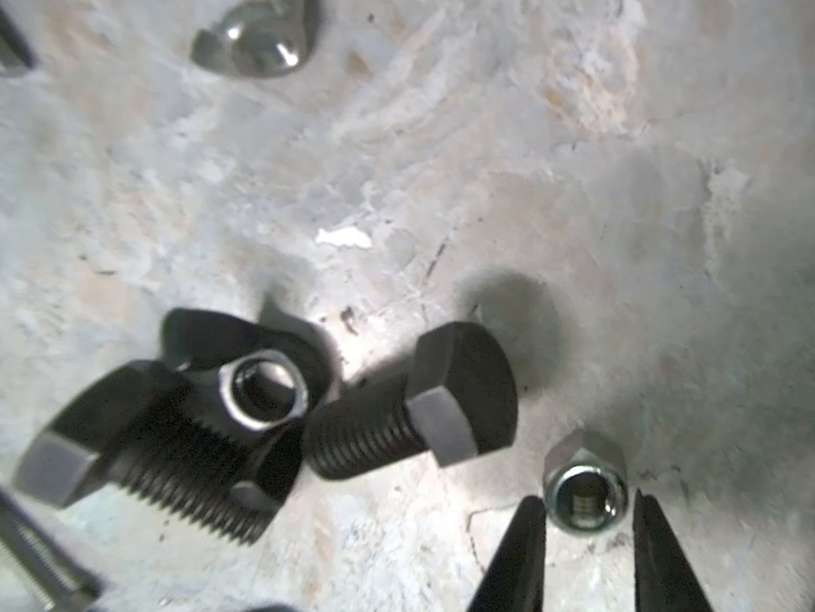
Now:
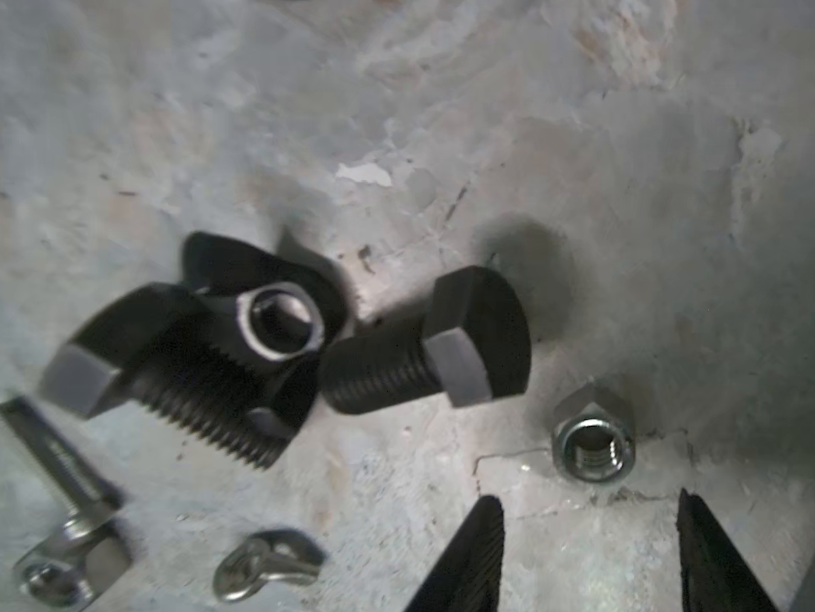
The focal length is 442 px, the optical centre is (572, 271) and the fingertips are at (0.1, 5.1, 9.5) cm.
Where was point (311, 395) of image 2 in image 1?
[297, 464]
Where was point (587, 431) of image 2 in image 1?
[579, 478]
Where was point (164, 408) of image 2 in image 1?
[144, 490]
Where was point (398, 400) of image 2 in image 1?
[384, 462]
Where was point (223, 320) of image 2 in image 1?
[205, 392]
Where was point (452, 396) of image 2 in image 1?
[438, 455]
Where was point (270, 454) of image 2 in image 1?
[256, 529]
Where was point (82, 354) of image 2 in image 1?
[59, 441]
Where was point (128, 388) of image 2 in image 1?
[107, 472]
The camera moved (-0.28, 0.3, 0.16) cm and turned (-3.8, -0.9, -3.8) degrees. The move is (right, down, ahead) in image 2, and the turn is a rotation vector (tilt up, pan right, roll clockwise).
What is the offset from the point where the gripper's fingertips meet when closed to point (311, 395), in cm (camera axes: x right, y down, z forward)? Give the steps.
Match in image 1: (297, 464)
Lens distortion: small, but non-square pixels can throw off triangulation
Estimated depth ≈ 9.8 cm
Right of the camera = (x - centre x) * depth / focal length = (311 - 572) * 9.8 / 442 = -5.8 cm
Down from the camera = (y - centre y) * depth / focal length = (395 - 271) * 9.8 / 442 = 2.7 cm
From the fingertips = (right, down, depth) - fingertips = (-5.8, 2.7, 9.8) - (0.1, 5.1, 9.5) = (-5.9, -2.4, 0.3) cm
Between the fingers? no
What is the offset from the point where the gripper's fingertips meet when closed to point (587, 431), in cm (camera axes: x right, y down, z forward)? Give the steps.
Match in image 1: (579, 478)
Lens distortion: small, but non-square pixels can throw off triangulation
Estimated depth ≈ 10.3 cm
Right of the camera ≈ 0.4 cm
Down from the camera ≈ 3.5 cm
From the fingertips = (right, down, depth) - fingertips = (0.4, 3.5, 10.3) - (0.1, 5.1, 9.5) = (0.3, -1.6, 0.8) cm
Between the fingers? maybe
